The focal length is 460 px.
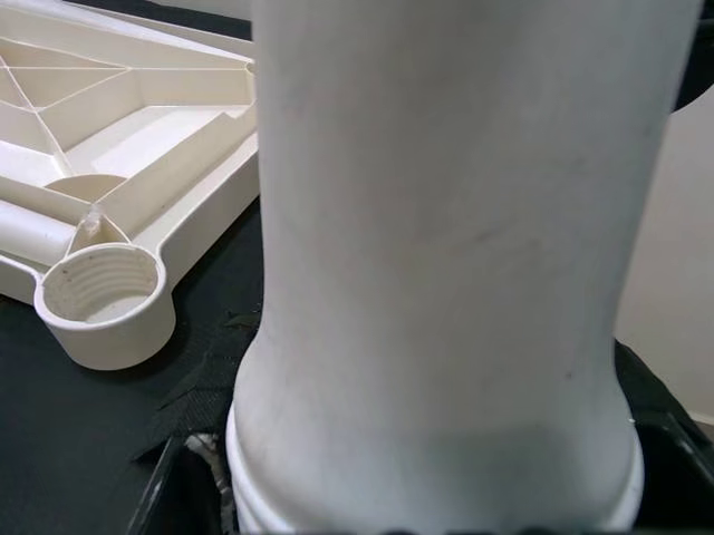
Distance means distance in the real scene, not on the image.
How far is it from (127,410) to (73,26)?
396mm

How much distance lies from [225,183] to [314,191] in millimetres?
252

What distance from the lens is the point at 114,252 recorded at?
8.97 inches

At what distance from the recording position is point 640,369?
72 mm

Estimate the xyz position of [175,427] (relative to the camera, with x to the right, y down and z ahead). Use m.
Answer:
(-0.025, 0.022, 0.062)

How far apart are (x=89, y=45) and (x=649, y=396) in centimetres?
50.7

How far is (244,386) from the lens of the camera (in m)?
0.063

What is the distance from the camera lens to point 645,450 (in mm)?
63

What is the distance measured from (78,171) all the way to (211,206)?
4.16 inches

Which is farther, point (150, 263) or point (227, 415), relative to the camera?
point (150, 263)

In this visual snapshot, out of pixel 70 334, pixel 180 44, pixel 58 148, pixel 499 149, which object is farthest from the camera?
pixel 180 44

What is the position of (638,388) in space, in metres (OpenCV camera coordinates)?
(0.042, 0.018, 0.068)

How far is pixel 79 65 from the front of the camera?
386mm

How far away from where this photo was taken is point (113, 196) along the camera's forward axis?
25.4cm

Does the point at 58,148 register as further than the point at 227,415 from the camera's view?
Yes

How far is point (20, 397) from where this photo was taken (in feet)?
0.636

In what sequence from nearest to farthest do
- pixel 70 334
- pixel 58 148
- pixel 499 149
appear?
pixel 499 149
pixel 70 334
pixel 58 148

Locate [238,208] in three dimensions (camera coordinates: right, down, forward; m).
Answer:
(-0.080, -0.040, 0.298)

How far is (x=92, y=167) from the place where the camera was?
12.08 inches

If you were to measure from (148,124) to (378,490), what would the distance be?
1.238 ft

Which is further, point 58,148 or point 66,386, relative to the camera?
point 58,148

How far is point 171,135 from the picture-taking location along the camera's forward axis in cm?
34.8

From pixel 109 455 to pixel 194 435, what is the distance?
0.152 m
